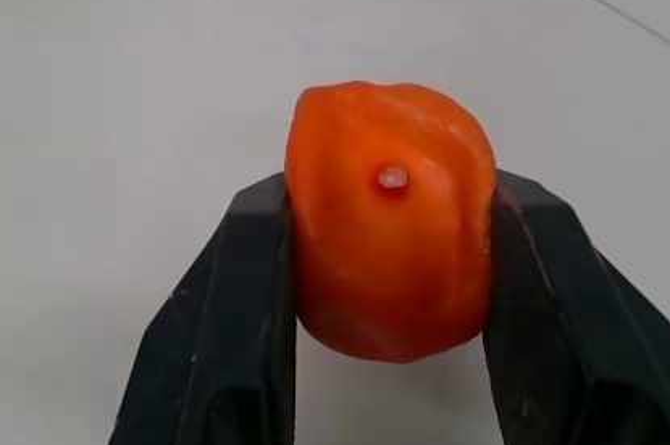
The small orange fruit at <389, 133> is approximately 24 millimetres in width.
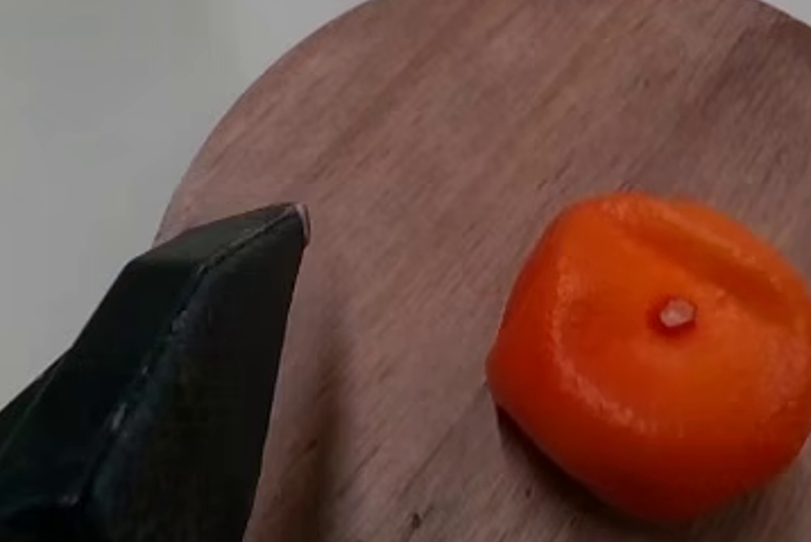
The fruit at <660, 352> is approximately 38 millimetres in width.
